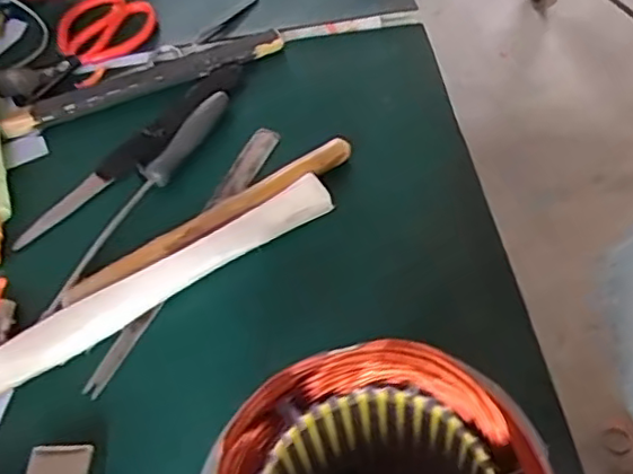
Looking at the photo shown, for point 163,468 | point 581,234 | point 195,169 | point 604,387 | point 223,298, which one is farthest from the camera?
point 581,234

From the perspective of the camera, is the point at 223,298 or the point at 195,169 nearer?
the point at 223,298

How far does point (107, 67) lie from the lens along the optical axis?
65.3cm

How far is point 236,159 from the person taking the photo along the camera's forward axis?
23.19 inches

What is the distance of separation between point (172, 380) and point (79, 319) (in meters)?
0.077

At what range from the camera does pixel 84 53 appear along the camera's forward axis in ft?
2.177

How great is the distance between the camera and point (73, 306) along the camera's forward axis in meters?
0.491

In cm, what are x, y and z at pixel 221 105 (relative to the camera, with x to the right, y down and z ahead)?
(-8.3, -11.7, 59.8)

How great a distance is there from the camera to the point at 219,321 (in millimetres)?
511

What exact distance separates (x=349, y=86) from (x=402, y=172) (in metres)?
0.100

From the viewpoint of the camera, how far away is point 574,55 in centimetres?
163.2

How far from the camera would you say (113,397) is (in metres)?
0.479

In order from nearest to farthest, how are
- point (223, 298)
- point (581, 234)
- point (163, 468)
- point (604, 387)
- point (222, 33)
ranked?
point (163, 468)
point (223, 298)
point (222, 33)
point (604, 387)
point (581, 234)

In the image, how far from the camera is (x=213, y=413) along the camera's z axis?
480 mm

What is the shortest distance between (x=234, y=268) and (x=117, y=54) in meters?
0.275

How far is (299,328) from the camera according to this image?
51.3cm

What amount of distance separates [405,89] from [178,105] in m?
0.206

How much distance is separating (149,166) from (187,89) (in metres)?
0.091

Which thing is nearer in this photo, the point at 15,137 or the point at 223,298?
the point at 223,298

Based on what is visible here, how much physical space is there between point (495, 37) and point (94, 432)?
1.495m

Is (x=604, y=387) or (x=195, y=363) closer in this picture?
(x=195, y=363)

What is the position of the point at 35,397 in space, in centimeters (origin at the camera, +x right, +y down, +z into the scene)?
(-18.8, 10.8, 48.0)

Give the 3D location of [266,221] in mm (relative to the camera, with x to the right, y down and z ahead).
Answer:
(-38, -12, 525)
